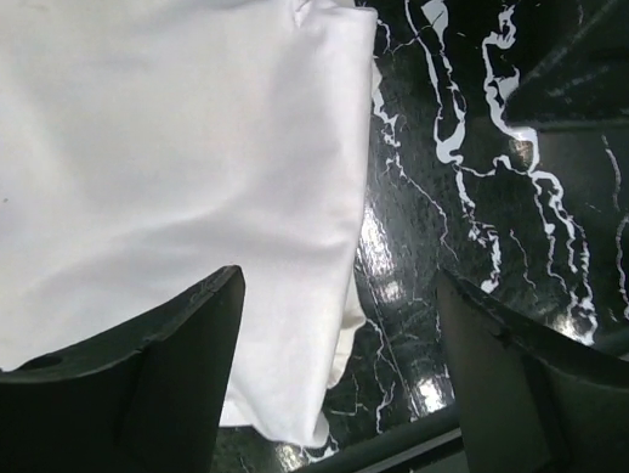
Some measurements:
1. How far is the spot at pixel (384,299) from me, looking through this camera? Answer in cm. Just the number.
31.0
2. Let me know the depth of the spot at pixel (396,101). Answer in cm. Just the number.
27.2
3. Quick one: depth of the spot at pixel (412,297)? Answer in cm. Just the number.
31.2
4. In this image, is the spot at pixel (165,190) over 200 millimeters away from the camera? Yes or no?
Yes
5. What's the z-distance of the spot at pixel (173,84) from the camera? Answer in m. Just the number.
0.217
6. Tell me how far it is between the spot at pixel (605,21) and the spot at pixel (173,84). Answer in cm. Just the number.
17.6
